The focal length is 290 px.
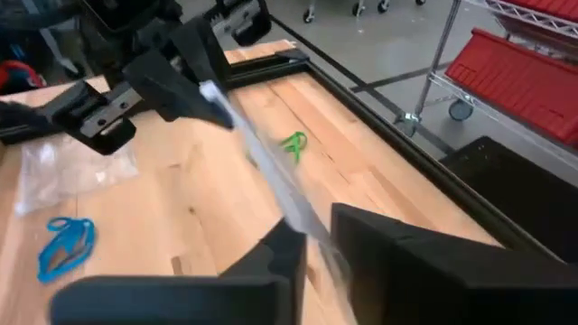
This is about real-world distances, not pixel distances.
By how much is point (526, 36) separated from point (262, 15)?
4.130 feet

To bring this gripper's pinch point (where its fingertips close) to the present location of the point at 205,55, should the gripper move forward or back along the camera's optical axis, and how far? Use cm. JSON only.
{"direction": "forward", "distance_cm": 9.5}

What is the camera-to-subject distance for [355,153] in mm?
467

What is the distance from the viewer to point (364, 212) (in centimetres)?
9.1

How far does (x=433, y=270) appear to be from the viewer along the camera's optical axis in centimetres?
5.1

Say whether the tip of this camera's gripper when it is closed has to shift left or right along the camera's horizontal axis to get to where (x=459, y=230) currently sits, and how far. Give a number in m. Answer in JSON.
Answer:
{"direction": "right", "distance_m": 0.202}

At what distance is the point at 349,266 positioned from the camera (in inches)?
3.19

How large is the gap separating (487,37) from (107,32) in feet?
4.610

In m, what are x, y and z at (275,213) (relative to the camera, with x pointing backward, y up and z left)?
(-0.385, -0.065, 0.020)

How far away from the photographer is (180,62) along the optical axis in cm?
22.3

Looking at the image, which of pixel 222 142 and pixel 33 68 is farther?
pixel 33 68

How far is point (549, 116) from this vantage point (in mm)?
1005

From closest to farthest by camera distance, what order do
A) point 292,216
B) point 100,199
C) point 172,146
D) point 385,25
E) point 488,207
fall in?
1. point 292,216
2. point 488,207
3. point 100,199
4. point 172,146
5. point 385,25

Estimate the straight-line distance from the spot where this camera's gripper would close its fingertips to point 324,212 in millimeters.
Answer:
282

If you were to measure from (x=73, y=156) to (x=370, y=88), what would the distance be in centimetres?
187.2

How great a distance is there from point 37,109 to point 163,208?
0.305 metres

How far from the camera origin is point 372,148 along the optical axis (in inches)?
18.79

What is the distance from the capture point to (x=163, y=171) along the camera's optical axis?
17.33 inches

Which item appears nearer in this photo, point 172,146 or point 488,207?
point 488,207

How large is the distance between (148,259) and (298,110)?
1.156 feet

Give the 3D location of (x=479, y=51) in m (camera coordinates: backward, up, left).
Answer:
(-1.198, 0.469, -0.782)

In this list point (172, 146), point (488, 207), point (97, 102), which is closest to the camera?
point (97, 102)

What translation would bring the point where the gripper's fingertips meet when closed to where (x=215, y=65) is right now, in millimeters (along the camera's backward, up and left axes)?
(-114, 94, 68)

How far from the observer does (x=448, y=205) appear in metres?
0.394

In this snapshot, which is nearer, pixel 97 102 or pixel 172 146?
pixel 97 102

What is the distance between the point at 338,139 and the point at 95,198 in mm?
374

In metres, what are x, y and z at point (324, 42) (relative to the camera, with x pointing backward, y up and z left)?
(-2.596, 1.081, -0.308)
